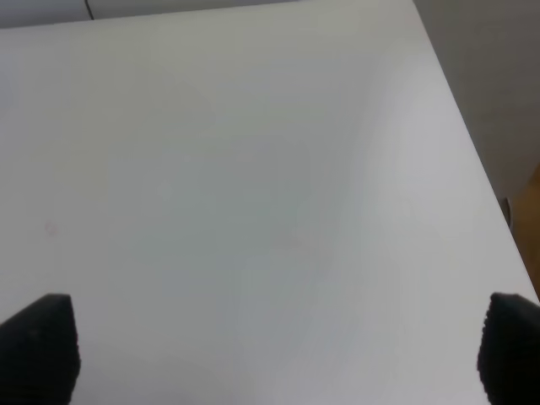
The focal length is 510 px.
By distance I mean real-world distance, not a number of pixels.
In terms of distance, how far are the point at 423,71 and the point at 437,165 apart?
0.459ft

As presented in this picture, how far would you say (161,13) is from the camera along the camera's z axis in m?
0.662

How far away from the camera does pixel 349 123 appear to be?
20.09 inches

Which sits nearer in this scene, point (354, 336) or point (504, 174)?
point (354, 336)

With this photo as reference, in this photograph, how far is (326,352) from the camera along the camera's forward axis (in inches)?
14.28

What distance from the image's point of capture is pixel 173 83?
55.1 cm

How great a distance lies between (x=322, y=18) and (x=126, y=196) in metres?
0.335

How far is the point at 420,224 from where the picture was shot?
1.416 ft

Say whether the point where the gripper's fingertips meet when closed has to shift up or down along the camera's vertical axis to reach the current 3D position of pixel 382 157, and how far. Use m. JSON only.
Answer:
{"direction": "up", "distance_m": 0.073}

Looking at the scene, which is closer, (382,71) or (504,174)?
(382,71)

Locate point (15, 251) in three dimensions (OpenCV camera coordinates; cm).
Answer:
(-20.6, 3.9, 41.8)

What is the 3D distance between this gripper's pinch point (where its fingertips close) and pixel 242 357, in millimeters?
254

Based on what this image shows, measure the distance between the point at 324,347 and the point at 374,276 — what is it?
0.071 meters

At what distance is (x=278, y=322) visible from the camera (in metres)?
0.377

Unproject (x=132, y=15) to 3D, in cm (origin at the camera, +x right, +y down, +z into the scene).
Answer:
(-17.8, -23.9, 66.0)

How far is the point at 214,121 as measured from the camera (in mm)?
513

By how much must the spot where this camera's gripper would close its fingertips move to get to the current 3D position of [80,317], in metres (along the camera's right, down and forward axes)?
(-0.042, -0.006, -0.013)

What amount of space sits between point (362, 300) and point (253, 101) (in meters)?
0.245

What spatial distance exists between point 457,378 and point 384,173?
0.619 ft

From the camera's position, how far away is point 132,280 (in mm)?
400

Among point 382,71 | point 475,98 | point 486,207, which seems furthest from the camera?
point 475,98

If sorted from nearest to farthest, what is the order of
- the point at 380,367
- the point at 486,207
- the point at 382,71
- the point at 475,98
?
1. the point at 380,367
2. the point at 486,207
3. the point at 382,71
4. the point at 475,98

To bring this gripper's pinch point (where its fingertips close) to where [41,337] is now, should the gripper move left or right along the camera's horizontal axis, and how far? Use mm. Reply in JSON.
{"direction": "left", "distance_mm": 46}

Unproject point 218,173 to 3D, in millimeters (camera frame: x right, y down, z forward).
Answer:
(-48, -27, 470)

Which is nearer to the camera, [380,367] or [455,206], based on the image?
[380,367]

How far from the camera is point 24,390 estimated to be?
0.088 meters

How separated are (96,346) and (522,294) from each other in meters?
0.314
